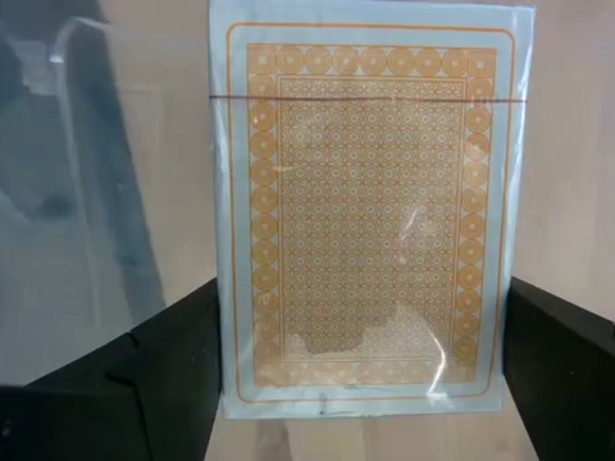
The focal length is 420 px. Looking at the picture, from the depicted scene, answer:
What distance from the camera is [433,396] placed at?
95mm

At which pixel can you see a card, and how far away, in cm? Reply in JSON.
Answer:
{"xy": [369, 218], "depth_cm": 8.8}

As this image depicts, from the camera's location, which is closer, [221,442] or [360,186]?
[360,186]

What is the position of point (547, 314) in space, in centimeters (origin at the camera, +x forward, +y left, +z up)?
(8.0, -4.8, -1.7)

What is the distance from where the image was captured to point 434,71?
0.271 ft

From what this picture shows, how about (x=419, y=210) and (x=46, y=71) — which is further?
(x=46, y=71)

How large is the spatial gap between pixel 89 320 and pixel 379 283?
0.191 meters

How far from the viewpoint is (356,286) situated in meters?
0.091

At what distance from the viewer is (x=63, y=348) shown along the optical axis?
230 millimetres

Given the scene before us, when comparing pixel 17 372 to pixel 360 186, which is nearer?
pixel 360 186

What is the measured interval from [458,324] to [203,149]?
5.92 inches

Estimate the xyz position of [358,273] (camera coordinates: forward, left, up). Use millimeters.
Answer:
(90, -11, -9)

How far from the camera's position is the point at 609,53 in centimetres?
18.8

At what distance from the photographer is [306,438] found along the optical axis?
0.242 metres

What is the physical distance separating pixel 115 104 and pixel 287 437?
0.656 feet

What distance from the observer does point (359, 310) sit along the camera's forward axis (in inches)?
3.61

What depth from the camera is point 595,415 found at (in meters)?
0.068

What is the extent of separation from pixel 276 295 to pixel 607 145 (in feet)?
0.651
